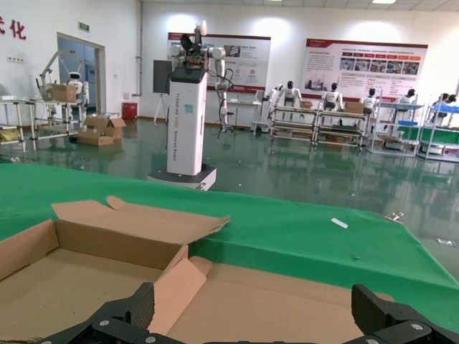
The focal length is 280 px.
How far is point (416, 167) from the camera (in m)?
4.741
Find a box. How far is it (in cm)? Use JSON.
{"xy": [353, 107], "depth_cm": 578.4}
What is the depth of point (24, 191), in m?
0.722
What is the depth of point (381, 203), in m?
3.058
